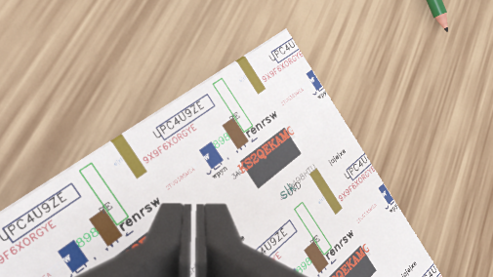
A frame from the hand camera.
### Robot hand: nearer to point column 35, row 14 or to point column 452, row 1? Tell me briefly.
Closer one's point column 35, row 14.

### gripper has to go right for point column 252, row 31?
Yep.

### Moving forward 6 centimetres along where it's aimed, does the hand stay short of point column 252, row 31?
Yep.

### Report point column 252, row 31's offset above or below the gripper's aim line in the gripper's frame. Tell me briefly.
Just 4.9 centimetres up.

